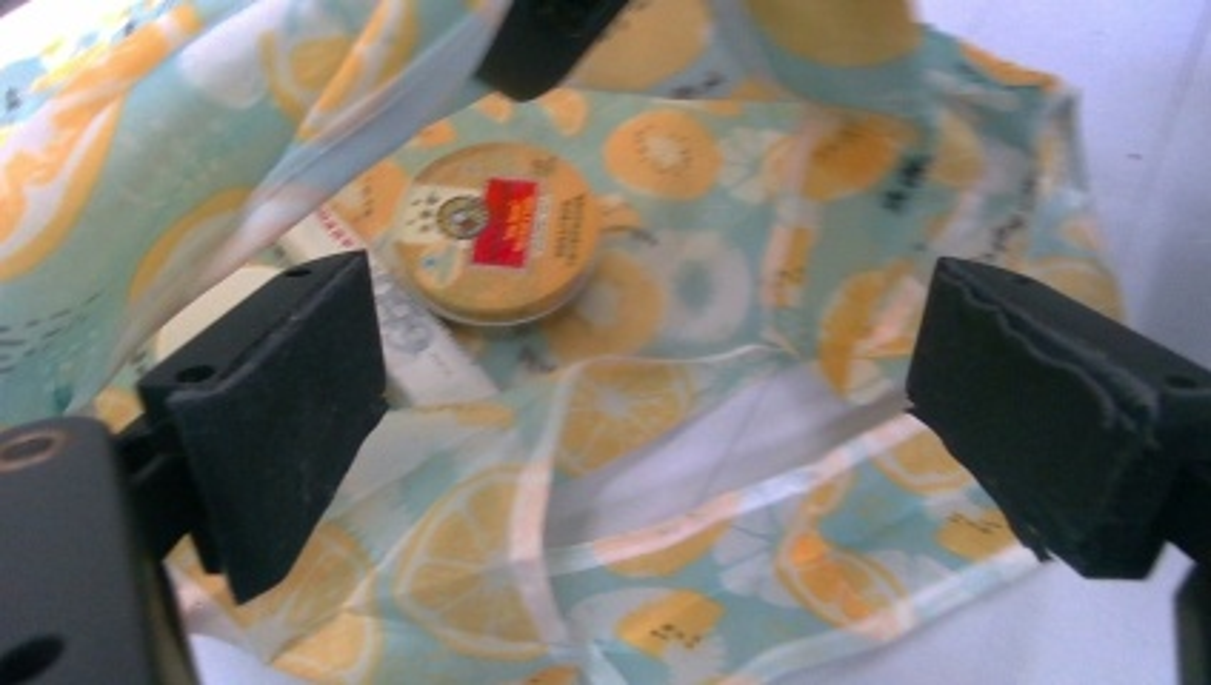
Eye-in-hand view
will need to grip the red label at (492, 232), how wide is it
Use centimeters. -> Around 1.6 cm across.
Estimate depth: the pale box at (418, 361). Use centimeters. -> It's roughly 20.8 cm from the lens.
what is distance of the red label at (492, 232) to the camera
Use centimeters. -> Looks like 21.2 cm.
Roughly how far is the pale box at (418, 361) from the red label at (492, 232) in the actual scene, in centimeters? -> roughly 5.0 cm
